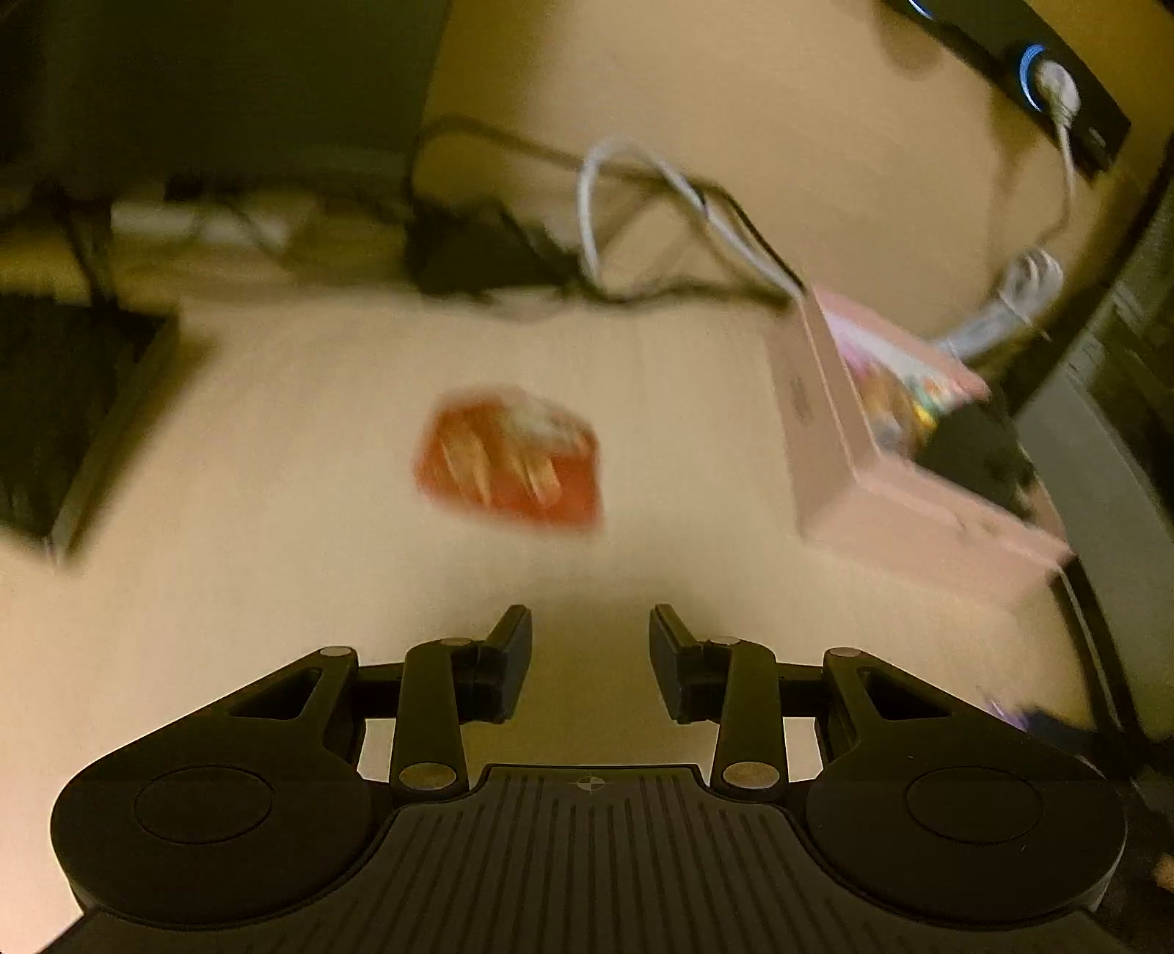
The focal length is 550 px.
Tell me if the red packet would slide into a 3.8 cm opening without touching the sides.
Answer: no
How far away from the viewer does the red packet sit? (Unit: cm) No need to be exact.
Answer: 24
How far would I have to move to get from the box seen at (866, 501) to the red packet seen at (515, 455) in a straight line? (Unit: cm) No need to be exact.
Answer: 17
